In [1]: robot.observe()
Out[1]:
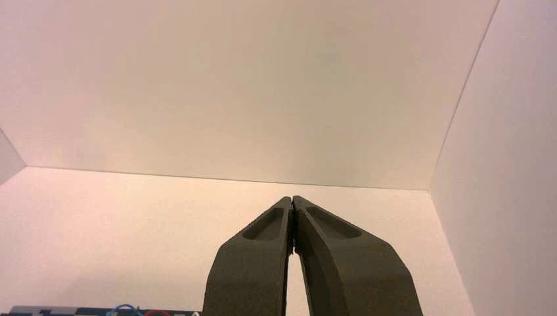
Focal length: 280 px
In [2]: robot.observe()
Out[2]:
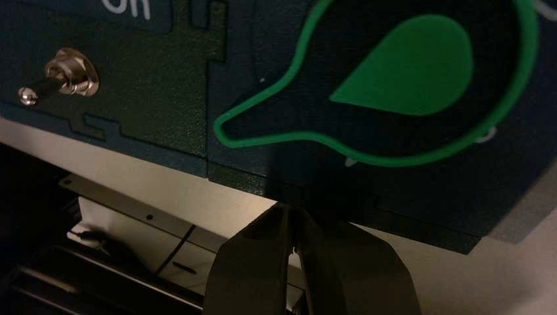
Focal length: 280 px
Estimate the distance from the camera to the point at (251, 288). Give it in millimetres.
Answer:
70 millimeters
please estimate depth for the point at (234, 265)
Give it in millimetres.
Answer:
74 millimeters
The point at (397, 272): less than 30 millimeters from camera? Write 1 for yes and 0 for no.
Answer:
0
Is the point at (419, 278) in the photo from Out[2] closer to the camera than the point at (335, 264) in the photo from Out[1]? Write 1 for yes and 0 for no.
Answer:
0
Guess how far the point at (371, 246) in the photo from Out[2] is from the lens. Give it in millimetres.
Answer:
82 millimeters
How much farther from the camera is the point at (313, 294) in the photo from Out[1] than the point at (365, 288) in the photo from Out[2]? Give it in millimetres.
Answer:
37 millimeters
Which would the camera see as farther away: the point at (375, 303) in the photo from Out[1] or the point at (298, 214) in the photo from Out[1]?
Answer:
the point at (298, 214) in the photo from Out[1]
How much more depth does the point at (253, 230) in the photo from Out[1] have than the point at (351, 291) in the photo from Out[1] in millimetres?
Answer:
28 millimeters
